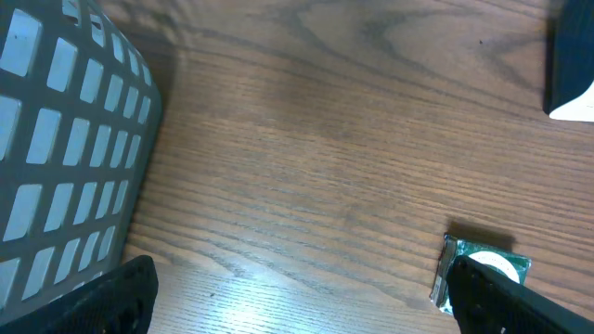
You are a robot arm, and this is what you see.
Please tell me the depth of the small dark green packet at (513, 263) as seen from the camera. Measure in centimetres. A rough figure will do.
about 25 cm

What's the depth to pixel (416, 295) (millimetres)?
about 272 mm

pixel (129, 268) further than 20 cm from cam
nope

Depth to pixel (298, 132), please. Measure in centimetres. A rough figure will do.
about 28 cm

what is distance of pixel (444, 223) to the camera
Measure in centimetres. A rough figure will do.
about 28 cm

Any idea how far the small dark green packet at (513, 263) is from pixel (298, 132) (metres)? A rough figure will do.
about 0.21 m

